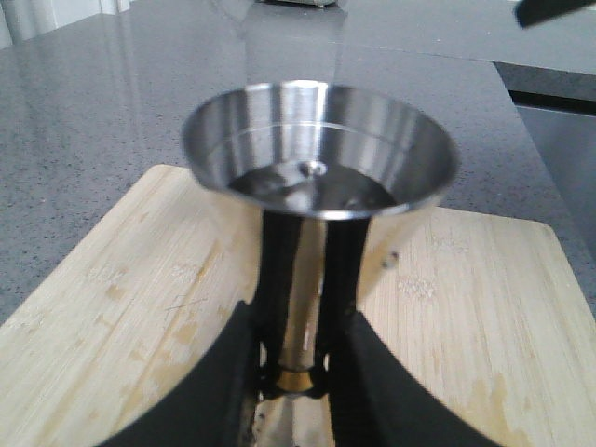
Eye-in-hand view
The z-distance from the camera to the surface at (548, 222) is 34.2 cm.
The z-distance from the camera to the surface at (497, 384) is 20.0 cm.
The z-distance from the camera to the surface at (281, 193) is 10.2 cm.
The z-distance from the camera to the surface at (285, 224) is 6.4 cm.
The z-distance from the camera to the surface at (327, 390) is 8.2 cm.
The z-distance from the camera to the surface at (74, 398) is 18.1 cm.
